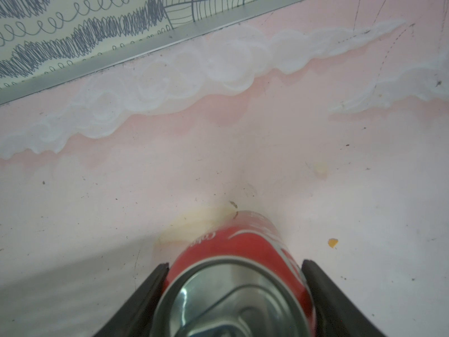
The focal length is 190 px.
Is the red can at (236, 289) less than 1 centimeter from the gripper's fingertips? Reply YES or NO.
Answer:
NO.
